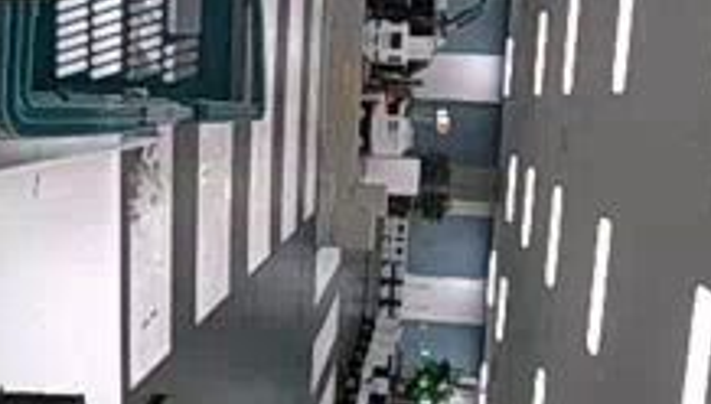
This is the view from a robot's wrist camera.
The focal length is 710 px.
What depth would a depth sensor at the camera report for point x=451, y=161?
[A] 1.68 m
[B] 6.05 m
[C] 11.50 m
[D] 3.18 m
[C]
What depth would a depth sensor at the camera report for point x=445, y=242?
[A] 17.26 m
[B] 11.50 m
[B]
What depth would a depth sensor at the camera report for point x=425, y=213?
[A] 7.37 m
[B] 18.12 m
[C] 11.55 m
[C]
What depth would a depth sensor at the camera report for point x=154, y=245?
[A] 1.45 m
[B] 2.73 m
[B]
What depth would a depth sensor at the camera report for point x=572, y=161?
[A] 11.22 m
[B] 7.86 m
[B]
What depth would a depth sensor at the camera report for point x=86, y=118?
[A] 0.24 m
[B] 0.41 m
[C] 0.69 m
[A]
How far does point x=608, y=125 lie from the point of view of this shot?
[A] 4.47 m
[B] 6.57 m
[B]
